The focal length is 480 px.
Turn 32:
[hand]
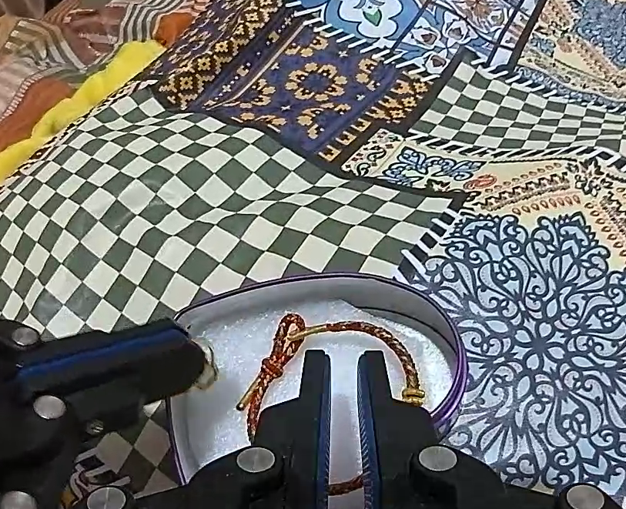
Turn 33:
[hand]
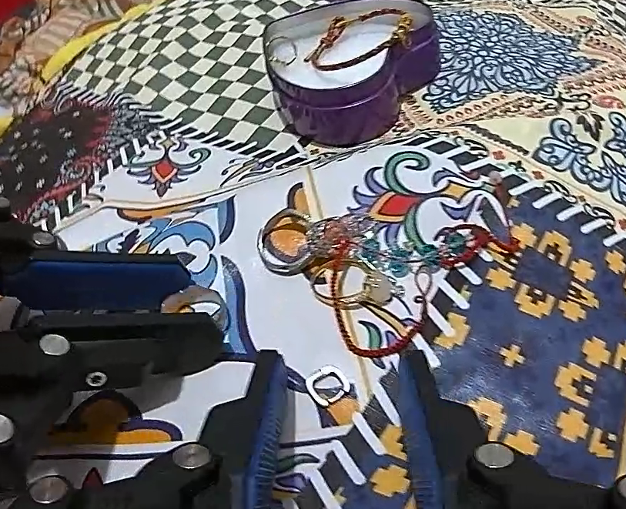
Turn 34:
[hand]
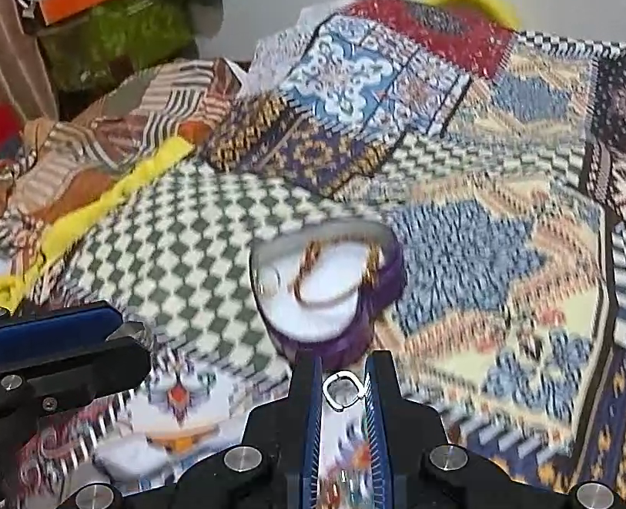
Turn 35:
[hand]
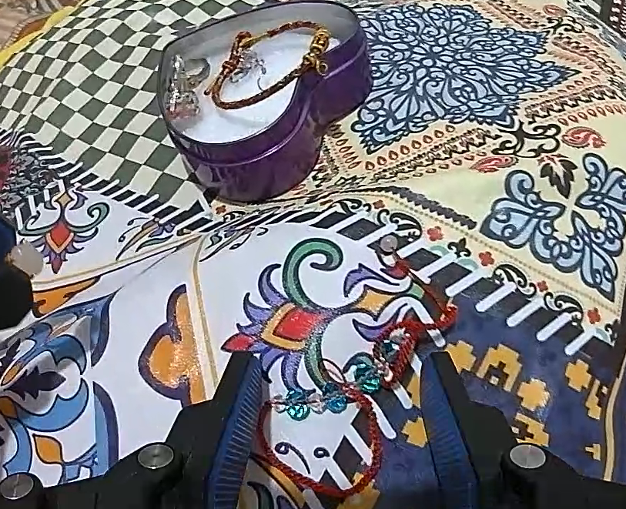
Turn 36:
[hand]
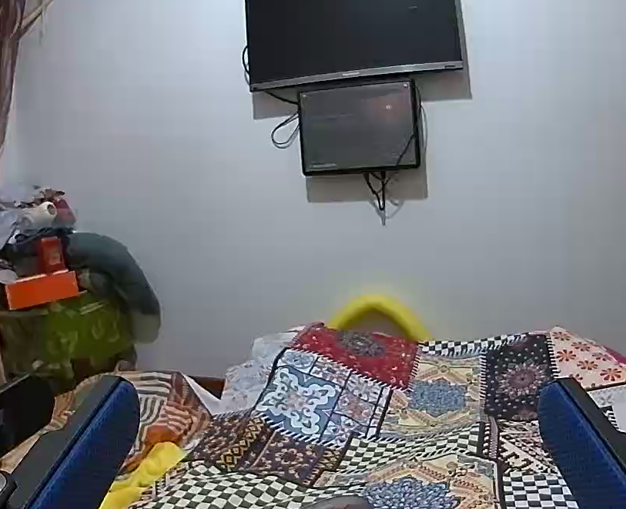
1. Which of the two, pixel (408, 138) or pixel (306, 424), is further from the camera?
Between pixel (408, 138) and pixel (306, 424), the object deeper in the scene is pixel (408, 138).
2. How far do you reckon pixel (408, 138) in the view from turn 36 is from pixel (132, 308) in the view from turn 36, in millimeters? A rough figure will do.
The distance from pixel (408, 138) in the view from turn 36 to pixel (132, 308) in the view from turn 36 is 1309 mm.
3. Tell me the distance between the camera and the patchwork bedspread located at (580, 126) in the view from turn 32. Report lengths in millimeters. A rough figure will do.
Seen from the camera, the patchwork bedspread located at (580, 126) in the view from turn 32 lies at a depth of 262 mm.
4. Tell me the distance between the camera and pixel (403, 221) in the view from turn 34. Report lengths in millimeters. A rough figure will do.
Relative to the camera, pixel (403, 221) in the view from turn 34 sits at a depth of 352 mm.
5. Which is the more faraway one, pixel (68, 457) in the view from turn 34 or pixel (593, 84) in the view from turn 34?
Out of pixel (68, 457) in the view from turn 34 and pixel (593, 84) in the view from turn 34, the one further from the camera is pixel (593, 84) in the view from turn 34.
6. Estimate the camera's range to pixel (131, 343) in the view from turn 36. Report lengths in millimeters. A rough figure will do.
The range from the camera to pixel (131, 343) in the view from turn 36 is 1952 mm.
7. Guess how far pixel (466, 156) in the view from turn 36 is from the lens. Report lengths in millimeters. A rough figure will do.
Measured from the camera, pixel (466, 156) in the view from turn 36 is 1494 mm away.
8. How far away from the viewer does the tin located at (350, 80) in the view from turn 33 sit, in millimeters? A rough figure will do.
The camera depth at the tin located at (350, 80) in the view from turn 33 is 218 mm.
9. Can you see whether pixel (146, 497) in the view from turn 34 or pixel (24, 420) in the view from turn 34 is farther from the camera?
Depth comparison of pixel (146, 497) in the view from turn 34 and pixel (24, 420) in the view from turn 34: the farther is pixel (24, 420) in the view from turn 34.
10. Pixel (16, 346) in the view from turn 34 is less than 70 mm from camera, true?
Nope.
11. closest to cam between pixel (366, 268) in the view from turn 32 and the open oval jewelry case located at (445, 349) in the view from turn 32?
Out of pixel (366, 268) in the view from turn 32 and the open oval jewelry case located at (445, 349) in the view from turn 32, closest to the camera is the open oval jewelry case located at (445, 349) in the view from turn 32.
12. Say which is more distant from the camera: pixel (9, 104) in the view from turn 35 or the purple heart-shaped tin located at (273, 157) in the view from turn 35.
In terms of distance to the camera, between pixel (9, 104) in the view from turn 35 and the purple heart-shaped tin located at (273, 157) in the view from turn 35 the larger belongs to pixel (9, 104) in the view from turn 35.
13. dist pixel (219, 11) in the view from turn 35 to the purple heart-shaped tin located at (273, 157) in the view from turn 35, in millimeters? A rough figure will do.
Straight-line distance, pixel (219, 11) in the view from turn 35 to the purple heart-shaped tin located at (273, 157) in the view from turn 35: 190 mm.
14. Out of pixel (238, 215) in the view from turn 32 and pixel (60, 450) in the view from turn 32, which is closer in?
Between pixel (238, 215) in the view from turn 32 and pixel (60, 450) in the view from turn 32, the one closer to the camera is pixel (60, 450) in the view from turn 32.
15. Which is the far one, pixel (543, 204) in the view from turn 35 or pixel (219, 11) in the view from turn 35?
When pixel (543, 204) in the view from turn 35 and pixel (219, 11) in the view from turn 35 are compared by camera distance, the farther is pixel (219, 11) in the view from turn 35.
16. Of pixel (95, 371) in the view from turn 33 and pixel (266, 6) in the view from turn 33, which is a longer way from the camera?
Out of pixel (95, 371) in the view from turn 33 and pixel (266, 6) in the view from turn 33, the one further from the camera is pixel (266, 6) in the view from turn 33.
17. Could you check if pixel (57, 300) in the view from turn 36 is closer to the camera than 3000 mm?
Yep.
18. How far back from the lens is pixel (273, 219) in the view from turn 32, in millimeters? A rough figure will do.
From where the picture was taken, pixel (273, 219) in the view from turn 32 is about 222 mm away.
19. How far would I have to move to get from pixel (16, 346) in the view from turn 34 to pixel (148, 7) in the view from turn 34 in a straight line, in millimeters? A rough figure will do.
The distance separating pixel (16, 346) in the view from turn 34 and pixel (148, 7) in the view from turn 34 is roughly 1665 mm.
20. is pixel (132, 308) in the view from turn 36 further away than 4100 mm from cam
Nope.
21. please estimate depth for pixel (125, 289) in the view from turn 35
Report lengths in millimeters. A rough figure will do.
The picture puts pixel (125, 289) in the view from turn 35 at a depth of 149 mm.
